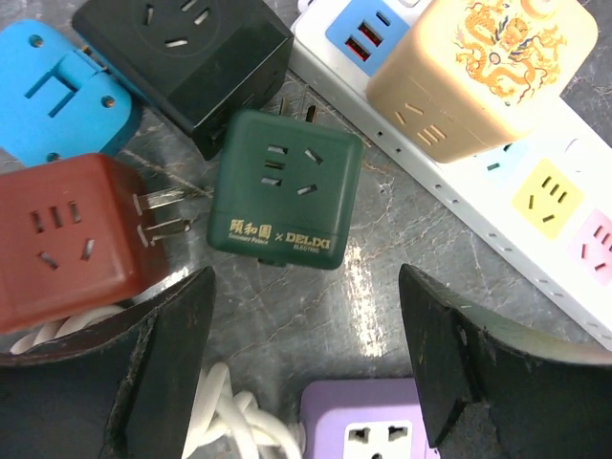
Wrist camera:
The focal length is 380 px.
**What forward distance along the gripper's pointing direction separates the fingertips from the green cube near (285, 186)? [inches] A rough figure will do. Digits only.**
1

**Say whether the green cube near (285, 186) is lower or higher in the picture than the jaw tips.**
higher

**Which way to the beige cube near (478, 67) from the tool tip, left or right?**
right

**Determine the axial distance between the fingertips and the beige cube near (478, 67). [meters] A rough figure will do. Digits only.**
0.04

